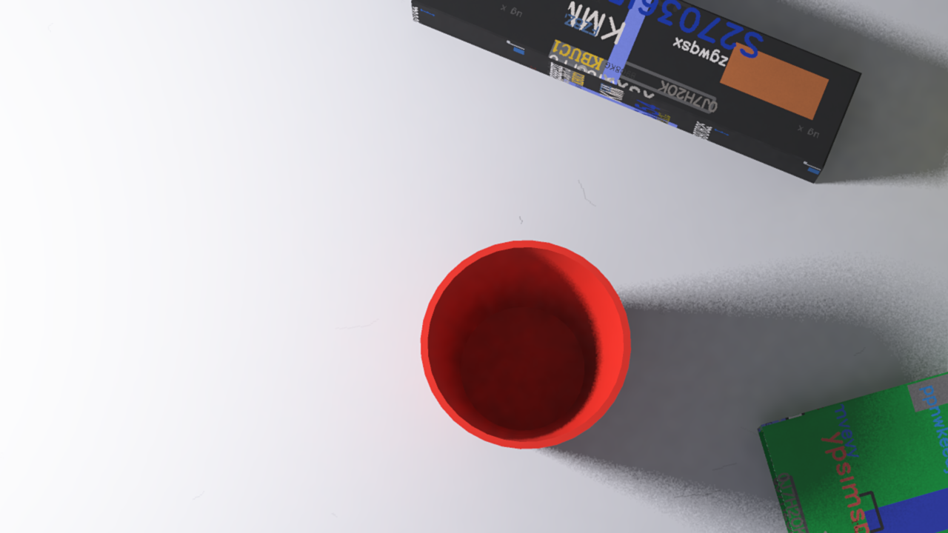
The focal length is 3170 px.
Prompt: Judge whether the cup at 525,344 lies more than 1.9 meters away from the camera. Answer in JSON.
Response: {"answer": false}

Prompt: From where this photo was taken, how far away is the surface at 661,67, in metres? Roughly is fine. Answer in JSON.
Response: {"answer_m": 1.4}

Prompt: How far away does the surface at 121,152 sit from the point where this was shot, in metres? Roughly is fine. Answer in JSON.
Response: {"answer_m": 1.4}

Prompt: At what distance from the camera does the surface at 630,9 appear, in metres? Roughly is fine. Answer in JSON.
Response: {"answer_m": 1.4}

Prompt: depth of the surface at 516,350
Measure in metres. Roughly is fine. Answer in JSON.
Response: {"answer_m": 1.4}

Prompt: Find the depth of the surface at 489,210. Measure in metres. Roughly is fine. Answer in JSON.
Response: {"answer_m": 1.4}

